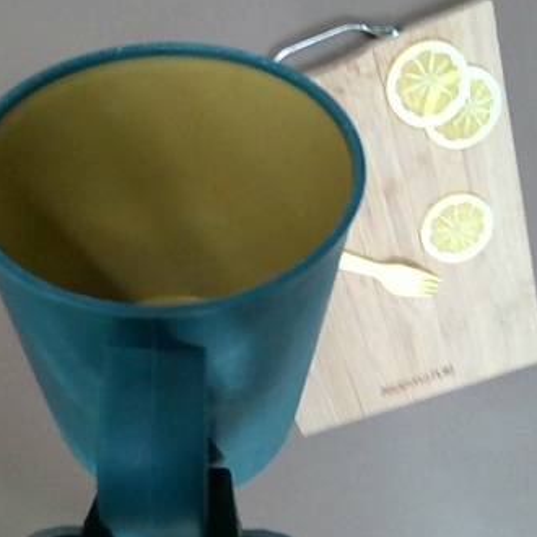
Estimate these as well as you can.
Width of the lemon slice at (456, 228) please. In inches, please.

approx. 2.3 inches

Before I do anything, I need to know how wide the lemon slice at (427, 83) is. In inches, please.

approx. 2.3 inches

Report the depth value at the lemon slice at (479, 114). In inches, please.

approx. 18.1 inches

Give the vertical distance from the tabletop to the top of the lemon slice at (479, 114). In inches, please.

approx. 0.7 inches

